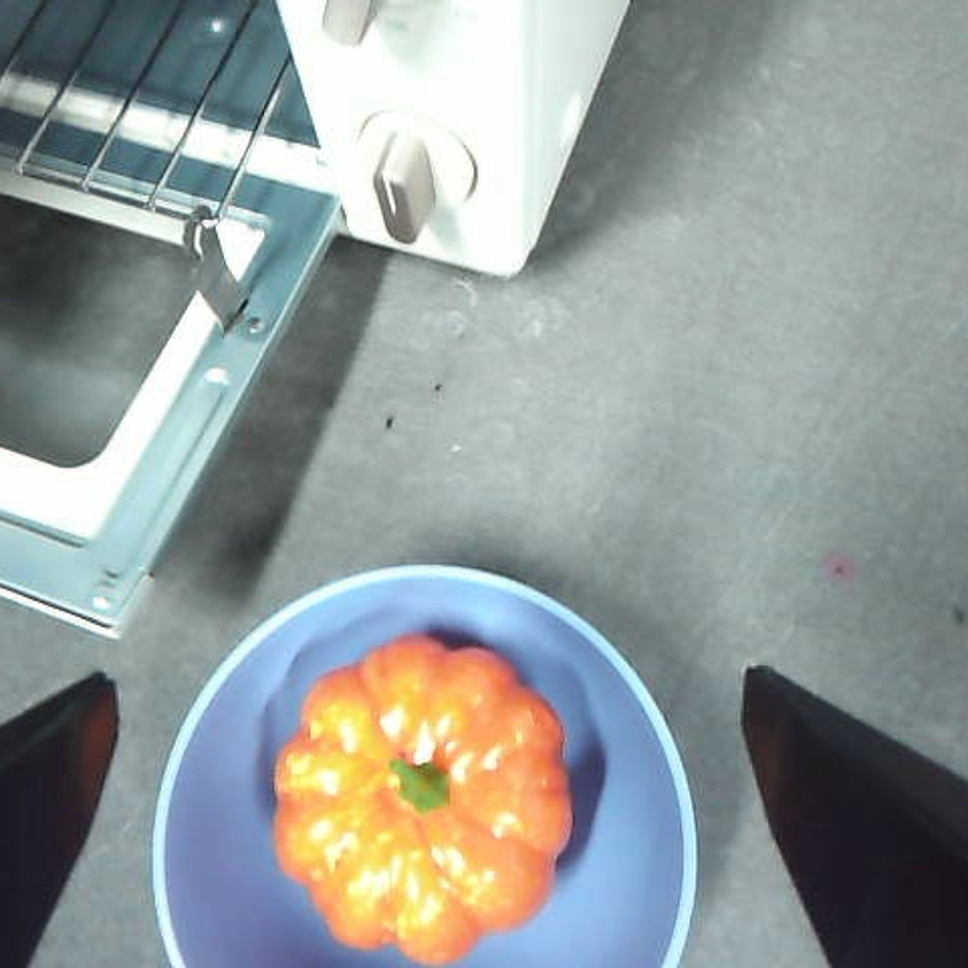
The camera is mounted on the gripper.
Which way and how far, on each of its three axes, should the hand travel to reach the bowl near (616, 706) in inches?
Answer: Right 2.0 in; down 2.9 in; forward 4.1 in.
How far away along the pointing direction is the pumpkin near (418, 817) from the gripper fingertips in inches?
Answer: Approx. 3.0 in.
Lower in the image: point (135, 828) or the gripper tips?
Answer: Point (135, 828).
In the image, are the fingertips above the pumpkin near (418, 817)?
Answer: Yes.
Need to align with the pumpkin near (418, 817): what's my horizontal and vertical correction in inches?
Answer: Left 0.1 in; down 3.4 in.
